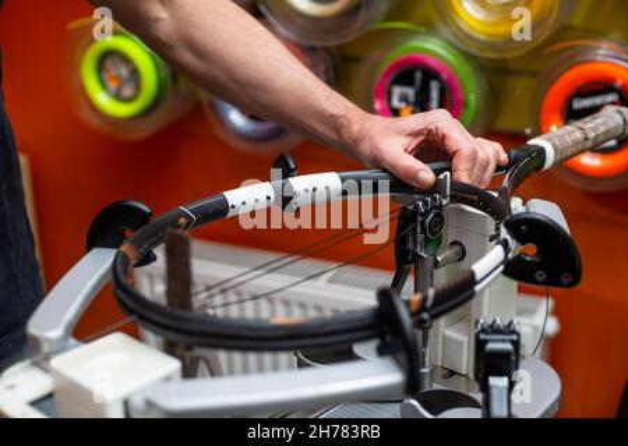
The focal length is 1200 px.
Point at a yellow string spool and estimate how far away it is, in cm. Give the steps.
Position in the image: (124, 85)
Opposite edges: (70, 48), (177, 119)
Size in pixels = √((177 - 70)² + (119 - 48)²) = 128 px
True size ≈ 15.0 cm
Distance from the camera = focal length × true size / size in pixels = 1200 × 15.0 / 128 = 140.6 cm
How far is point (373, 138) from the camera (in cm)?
96.5
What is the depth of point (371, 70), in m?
1.25
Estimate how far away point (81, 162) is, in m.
1.57
